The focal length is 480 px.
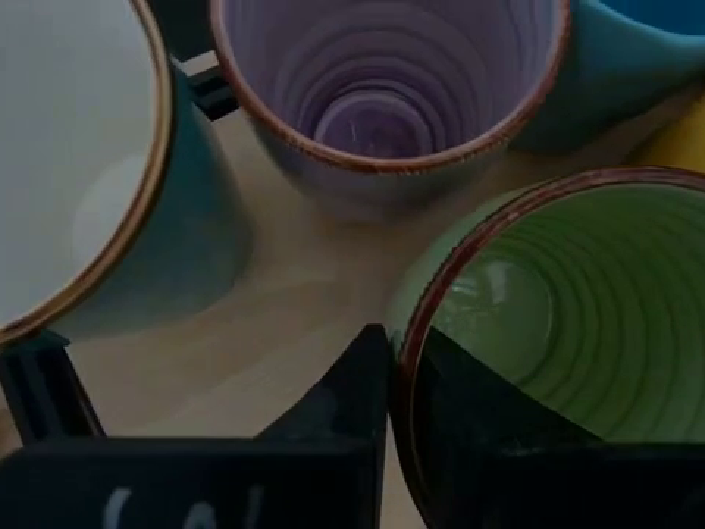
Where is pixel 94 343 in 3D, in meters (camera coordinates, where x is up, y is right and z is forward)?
(-0.033, -0.107, 0.199)

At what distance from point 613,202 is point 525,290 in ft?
0.203

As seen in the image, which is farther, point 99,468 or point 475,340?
point 475,340

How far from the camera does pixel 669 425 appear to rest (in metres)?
0.117

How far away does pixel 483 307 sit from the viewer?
158 millimetres

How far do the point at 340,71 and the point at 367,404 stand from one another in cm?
15.6

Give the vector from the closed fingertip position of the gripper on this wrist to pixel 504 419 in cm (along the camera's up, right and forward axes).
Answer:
(-0.1, 0.8, -4.5)

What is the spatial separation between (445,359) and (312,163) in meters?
0.051

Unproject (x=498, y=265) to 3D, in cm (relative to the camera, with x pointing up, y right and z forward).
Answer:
(0.0, 4.9, 15.8)

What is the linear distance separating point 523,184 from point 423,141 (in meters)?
0.049

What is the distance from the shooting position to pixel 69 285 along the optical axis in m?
0.084

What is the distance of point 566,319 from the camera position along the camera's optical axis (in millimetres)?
149

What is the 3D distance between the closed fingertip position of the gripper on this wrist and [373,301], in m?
0.092

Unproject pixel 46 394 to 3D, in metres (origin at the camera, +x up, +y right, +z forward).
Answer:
(-0.060, -0.141, 0.220)

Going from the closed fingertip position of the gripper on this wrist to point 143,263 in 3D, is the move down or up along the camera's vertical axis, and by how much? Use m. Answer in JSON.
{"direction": "up", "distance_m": 0.020}

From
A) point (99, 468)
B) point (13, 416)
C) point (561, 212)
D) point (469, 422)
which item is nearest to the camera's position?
point (99, 468)

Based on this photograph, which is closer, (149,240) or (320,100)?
(149,240)

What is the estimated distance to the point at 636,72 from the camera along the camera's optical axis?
0.128 metres

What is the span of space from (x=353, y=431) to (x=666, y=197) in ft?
0.249

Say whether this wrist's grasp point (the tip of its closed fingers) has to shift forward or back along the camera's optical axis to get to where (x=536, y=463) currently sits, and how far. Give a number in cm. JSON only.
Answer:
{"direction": "back", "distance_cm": 6.3}

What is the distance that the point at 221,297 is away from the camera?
0.196 meters

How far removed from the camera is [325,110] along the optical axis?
0.203m

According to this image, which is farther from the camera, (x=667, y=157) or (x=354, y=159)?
(x=667, y=157)

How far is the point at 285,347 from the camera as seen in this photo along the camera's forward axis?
198 millimetres

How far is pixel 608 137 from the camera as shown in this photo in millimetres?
208

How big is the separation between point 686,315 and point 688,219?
0.100 feet

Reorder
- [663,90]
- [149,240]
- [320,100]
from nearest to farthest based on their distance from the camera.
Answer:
[149,240]
[663,90]
[320,100]
